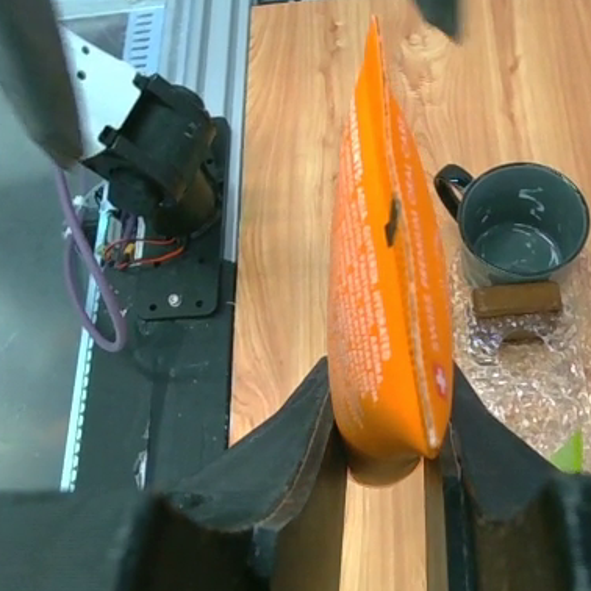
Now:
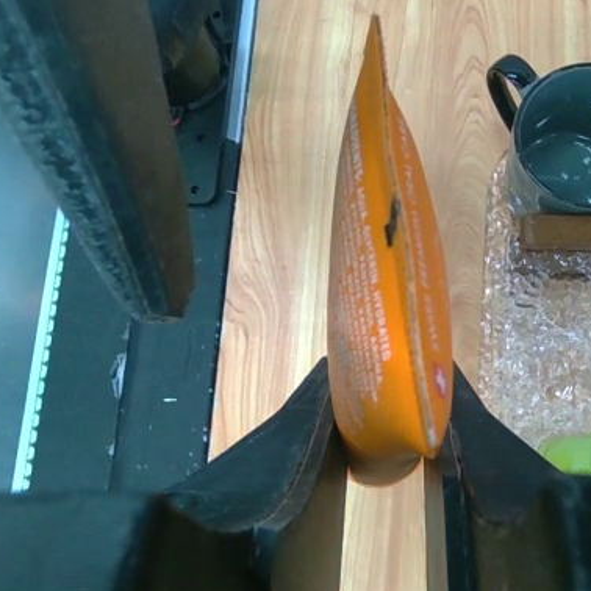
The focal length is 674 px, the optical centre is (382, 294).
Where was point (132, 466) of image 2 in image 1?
hidden
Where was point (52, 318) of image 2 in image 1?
[80, 427]
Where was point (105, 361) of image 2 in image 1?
[128, 460]
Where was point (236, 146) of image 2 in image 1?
[233, 264]
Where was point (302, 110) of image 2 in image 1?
[286, 229]
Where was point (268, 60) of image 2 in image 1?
[254, 192]
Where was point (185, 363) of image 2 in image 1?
[199, 454]
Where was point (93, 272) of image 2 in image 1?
[115, 383]
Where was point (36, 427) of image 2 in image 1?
hidden
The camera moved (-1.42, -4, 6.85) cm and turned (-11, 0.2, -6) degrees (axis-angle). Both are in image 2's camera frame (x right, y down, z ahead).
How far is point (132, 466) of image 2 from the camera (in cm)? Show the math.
Match in image 1: hidden, so can't triangulate
Depth by eye ≈ 44.5 cm
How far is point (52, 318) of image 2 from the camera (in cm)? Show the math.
Match in image 1: (80, 427)
Lens distortion: small
Corrected for the turn = (80, 427) rotated by (11, -0.2, 6) degrees = (76, 264)
Shift in y = 264 - 318 = -54 px
Pixels from centre = 264 - 294 = -30 px
Depth = (focal length · move down - pixels from centre · move ahead) / shift = (674 · (-4) - (-30) · 6.85) / (-54) = (-2696 - (-205.5)) / (-54) = -2490.5 / (-54) = 46.1 cm
